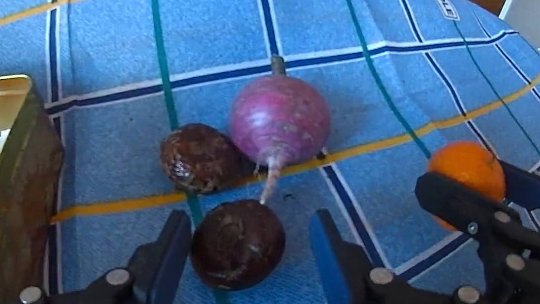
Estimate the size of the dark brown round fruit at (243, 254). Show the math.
Physical span ≈ 3.4 cm
Opposite edges: (214, 208), (260, 282)
Span in the image = √((260 - 214)² + (282 - 208)²) = 87 px
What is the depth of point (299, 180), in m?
0.164
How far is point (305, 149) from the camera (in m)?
0.144
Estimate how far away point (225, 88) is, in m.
0.198
